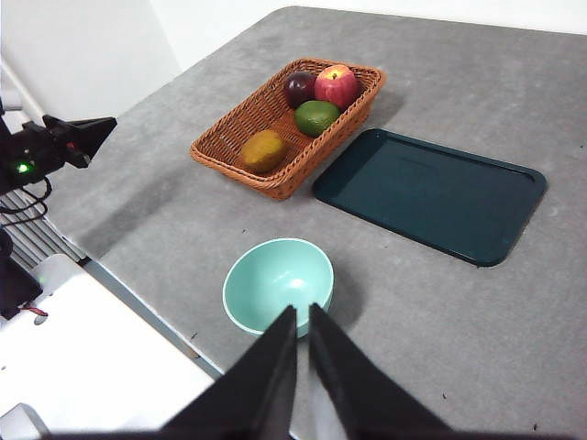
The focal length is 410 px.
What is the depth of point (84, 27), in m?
1.353
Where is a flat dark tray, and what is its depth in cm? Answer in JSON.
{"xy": [430, 193], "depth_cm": 53.8}
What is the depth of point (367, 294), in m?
0.465
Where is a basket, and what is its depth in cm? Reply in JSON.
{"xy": [289, 124], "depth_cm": 70.0}
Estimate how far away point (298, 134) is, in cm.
67.6
